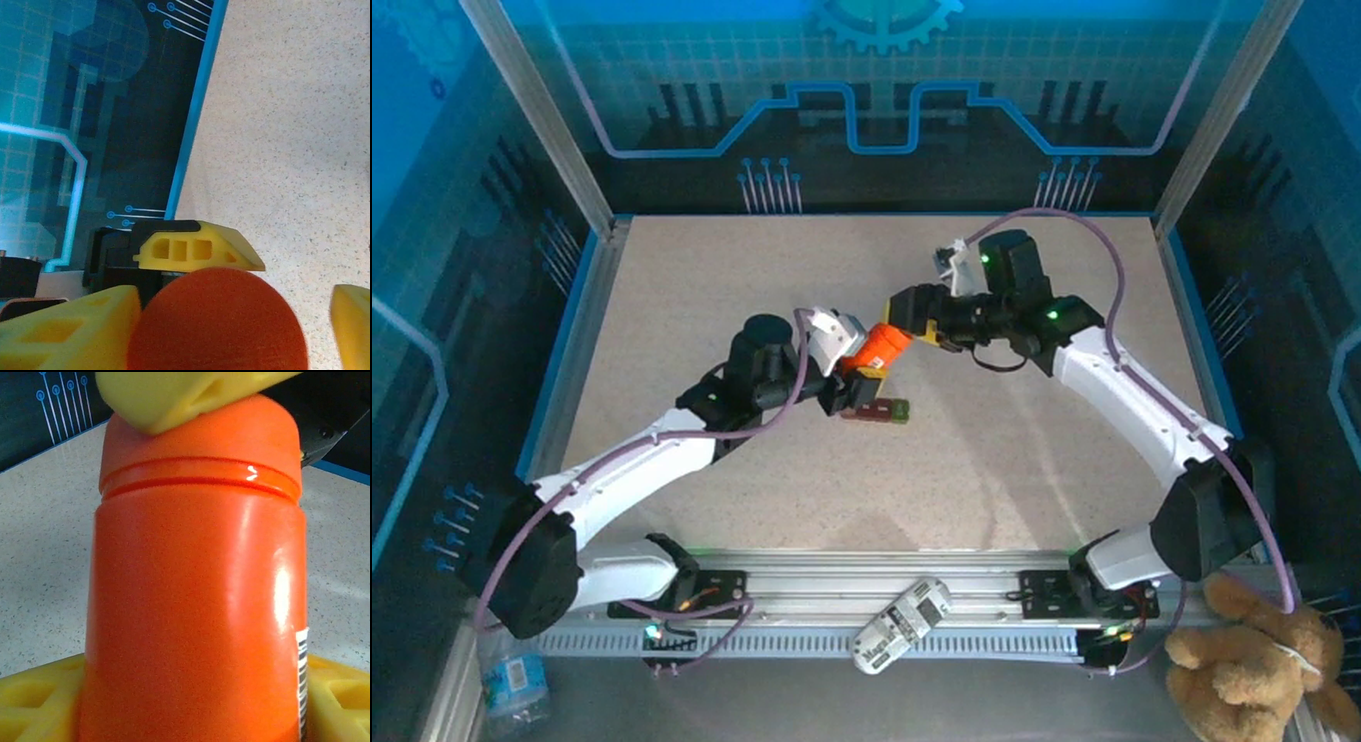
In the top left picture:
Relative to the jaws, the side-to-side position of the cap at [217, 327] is 5 mm to the left.
